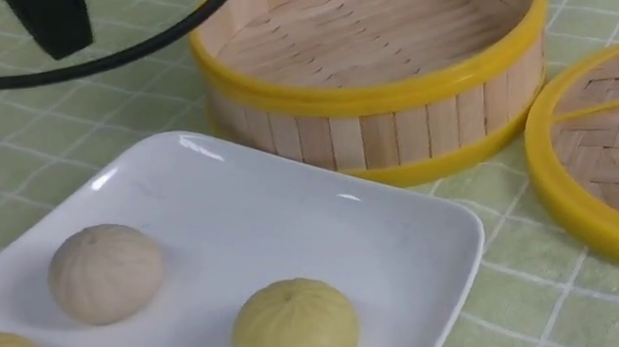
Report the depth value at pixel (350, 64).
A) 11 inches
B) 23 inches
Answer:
B
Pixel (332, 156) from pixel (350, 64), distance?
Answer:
4 inches
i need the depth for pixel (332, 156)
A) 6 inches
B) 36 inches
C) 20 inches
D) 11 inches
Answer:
C
